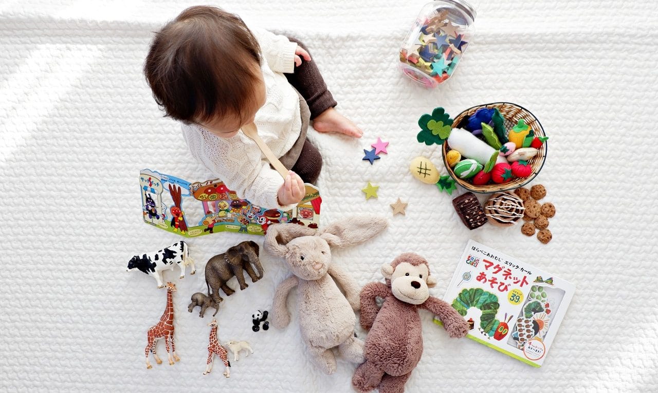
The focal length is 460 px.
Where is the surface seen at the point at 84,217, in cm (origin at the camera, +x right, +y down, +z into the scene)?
(-55, 5, 104)

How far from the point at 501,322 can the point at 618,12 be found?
76 centimetres

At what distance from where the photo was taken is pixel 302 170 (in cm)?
99

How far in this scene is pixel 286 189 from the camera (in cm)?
83

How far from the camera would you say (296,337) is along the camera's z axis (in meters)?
1.01

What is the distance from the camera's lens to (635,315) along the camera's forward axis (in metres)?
1.01

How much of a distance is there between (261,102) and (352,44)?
45cm

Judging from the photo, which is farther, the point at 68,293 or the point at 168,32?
the point at 68,293

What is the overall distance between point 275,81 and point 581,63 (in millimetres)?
704

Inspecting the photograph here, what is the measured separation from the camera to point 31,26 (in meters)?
1.07

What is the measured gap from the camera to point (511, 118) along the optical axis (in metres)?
1.01

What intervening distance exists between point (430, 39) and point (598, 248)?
0.59 meters

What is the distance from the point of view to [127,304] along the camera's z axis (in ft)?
3.35

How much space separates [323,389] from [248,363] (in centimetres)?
17

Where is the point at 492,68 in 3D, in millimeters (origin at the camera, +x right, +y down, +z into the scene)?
(376, -295, 1061)

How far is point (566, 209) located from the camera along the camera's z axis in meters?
1.03

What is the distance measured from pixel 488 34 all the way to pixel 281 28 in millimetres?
475

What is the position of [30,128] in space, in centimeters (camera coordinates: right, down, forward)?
(-69, -16, 106)

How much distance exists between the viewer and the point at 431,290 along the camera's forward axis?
102 cm

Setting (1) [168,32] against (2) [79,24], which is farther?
(2) [79,24]

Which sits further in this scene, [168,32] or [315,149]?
[315,149]
